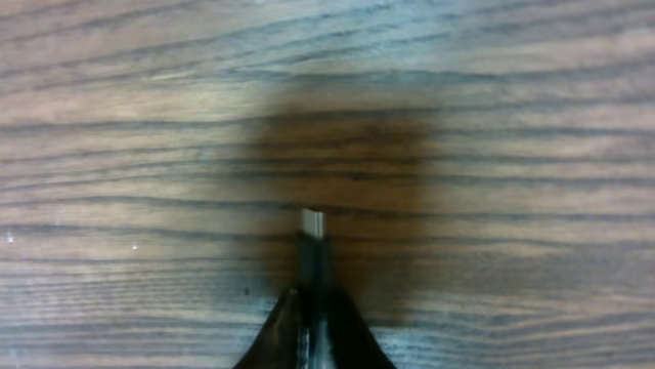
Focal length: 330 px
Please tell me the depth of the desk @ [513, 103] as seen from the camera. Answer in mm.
82 mm.
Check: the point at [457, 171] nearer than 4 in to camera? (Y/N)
Y
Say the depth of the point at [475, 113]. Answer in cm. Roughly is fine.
Maybe 8 cm.
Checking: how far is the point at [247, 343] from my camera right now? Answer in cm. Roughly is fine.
It's roughly 10 cm from the lens.
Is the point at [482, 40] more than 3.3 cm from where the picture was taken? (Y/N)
Y
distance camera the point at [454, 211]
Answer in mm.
That's 89 mm.
